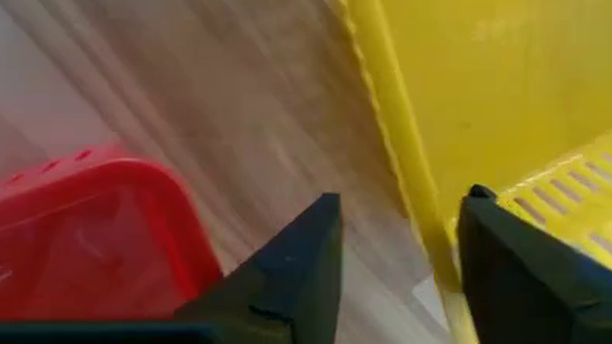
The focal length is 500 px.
Does a leftward nudge carry the red basket near (70,242) toward the centre or away from the centre of the image?
Answer: away from the centre
If the robot turned its wrist camera as little as possible so that the red basket near (70,242) ended up dead centre, would it turn left or right?
Answer: left
